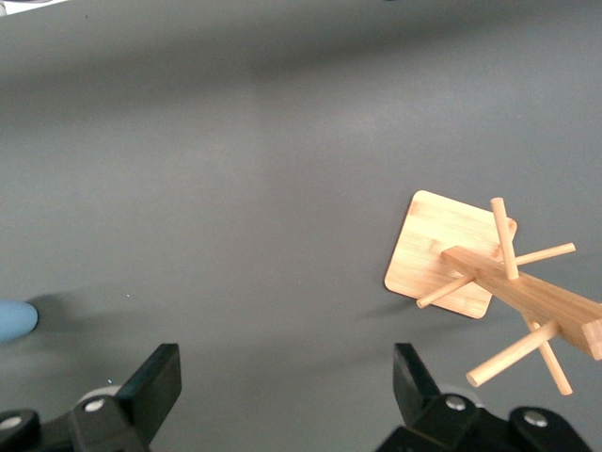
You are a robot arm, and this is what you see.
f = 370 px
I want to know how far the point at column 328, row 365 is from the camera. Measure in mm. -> Depth: 596 millimetres.
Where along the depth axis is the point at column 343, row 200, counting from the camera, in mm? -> The point at column 343, row 200 sits about 576 millimetres away.
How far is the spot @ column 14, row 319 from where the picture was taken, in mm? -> Approximately 587 millimetres.
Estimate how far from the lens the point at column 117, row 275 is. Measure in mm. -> It's about 616 millimetres away.
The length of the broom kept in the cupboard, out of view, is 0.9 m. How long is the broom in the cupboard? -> 0.9 m
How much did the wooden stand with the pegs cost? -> The photo can't tell me what the wooden stand cost.
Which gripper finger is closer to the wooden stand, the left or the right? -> Right
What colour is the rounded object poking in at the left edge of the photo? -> Light blue
